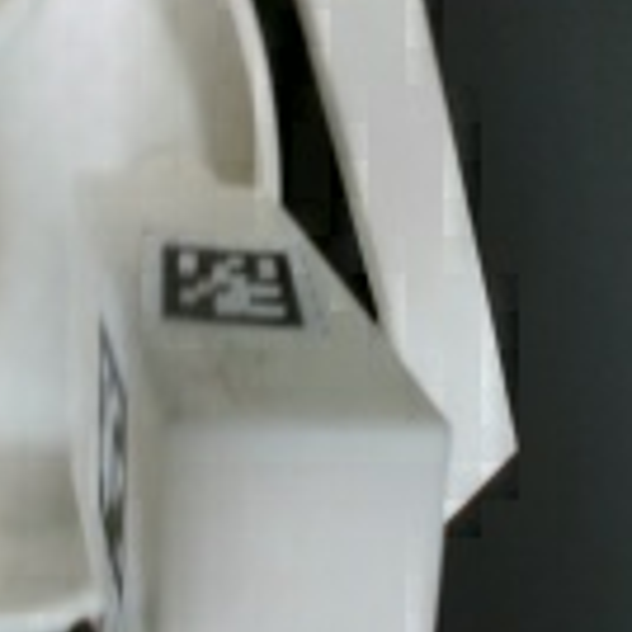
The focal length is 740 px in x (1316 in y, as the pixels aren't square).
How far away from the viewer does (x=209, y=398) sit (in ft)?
0.294

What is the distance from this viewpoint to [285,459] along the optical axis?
8.8cm

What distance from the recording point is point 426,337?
15.4cm

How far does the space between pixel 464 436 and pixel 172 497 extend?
8.8 centimetres

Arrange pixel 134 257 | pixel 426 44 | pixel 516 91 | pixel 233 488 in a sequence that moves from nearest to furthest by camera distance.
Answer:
pixel 233 488 < pixel 134 257 < pixel 426 44 < pixel 516 91

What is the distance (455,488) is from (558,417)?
0.168 ft

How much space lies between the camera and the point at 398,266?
0.150 meters

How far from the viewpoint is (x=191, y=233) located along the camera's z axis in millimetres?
127

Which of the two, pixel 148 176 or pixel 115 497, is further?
pixel 148 176

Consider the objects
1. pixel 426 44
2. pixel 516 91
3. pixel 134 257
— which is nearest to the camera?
pixel 134 257

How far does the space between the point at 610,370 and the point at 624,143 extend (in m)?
0.035

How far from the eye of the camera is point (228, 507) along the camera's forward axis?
0.088 meters

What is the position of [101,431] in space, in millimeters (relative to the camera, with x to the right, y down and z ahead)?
(-34, 10, 122)

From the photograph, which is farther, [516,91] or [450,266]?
[516,91]

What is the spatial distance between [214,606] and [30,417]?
0.311ft

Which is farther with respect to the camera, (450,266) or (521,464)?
(521,464)

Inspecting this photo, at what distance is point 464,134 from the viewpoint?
0.586ft

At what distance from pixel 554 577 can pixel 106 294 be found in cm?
14.1

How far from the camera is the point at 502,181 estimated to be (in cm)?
18.3

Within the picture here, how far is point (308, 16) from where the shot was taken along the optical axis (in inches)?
5.50

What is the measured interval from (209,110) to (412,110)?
0.044 metres

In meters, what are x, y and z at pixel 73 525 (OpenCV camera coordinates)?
(-0.054, 0.026, 0.171)

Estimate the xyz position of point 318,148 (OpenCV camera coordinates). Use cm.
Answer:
(0.1, -2.2, 17.1)
